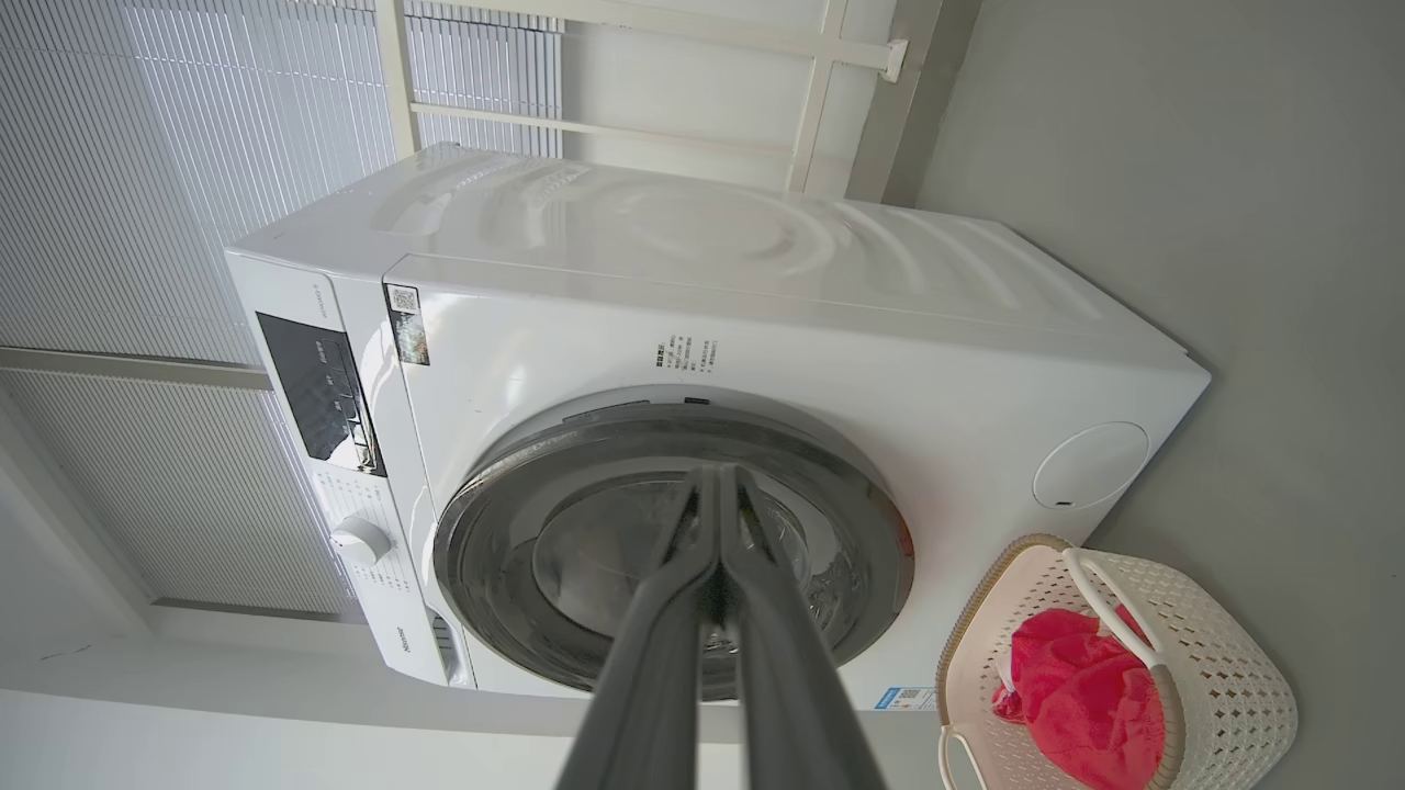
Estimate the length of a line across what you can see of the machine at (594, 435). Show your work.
True span ≈ 72.8 cm
Endpoints: (275, 390), (1111, 508)
Span in the image = √((1111 − 275)² + (508 − 390)²) = 844 px
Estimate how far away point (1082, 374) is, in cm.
41.1
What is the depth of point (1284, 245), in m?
0.363
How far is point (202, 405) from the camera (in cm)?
132.4
